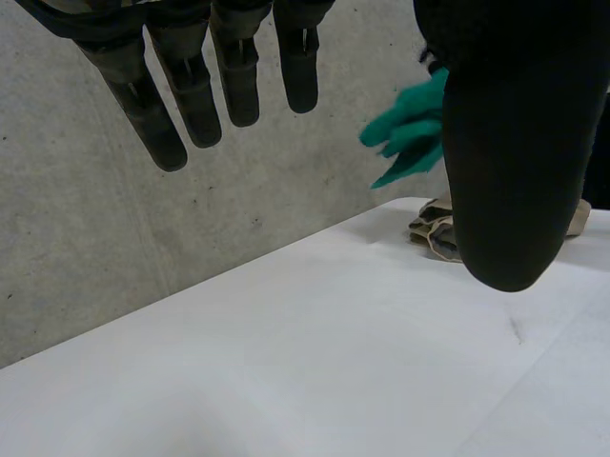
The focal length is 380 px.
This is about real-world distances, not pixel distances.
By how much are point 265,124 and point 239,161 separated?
0.313 feet

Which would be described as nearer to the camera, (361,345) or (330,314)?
(361,345)

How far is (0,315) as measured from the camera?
21.51 inches

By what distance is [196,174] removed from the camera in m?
0.688

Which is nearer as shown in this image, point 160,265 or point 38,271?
point 38,271

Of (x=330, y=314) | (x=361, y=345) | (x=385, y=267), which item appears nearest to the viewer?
(x=361, y=345)

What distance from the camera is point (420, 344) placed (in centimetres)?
41.1

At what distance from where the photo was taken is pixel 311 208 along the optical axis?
2.802ft

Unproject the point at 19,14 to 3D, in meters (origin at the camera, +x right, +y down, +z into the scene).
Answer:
(-0.394, -0.299, 0.512)

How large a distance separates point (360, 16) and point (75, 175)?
69.6cm

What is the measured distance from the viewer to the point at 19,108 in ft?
1.723

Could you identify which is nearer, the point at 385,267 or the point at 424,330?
the point at 424,330

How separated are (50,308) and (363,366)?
1.636 feet

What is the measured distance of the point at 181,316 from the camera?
1.947 feet

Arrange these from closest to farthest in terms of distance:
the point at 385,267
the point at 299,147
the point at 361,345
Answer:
the point at 361,345 → the point at 385,267 → the point at 299,147

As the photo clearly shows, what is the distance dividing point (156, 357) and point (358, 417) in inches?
11.44

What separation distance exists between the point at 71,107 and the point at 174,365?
0.415m

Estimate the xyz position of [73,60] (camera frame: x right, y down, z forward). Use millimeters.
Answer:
(-347, -257, 555)

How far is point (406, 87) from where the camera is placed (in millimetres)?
979

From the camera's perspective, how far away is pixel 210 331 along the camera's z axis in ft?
1.727

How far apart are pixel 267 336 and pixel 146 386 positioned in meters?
0.153

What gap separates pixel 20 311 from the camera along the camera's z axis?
56.0cm

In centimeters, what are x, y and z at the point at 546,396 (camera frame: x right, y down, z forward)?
(20.5, 14.1, 31.5)
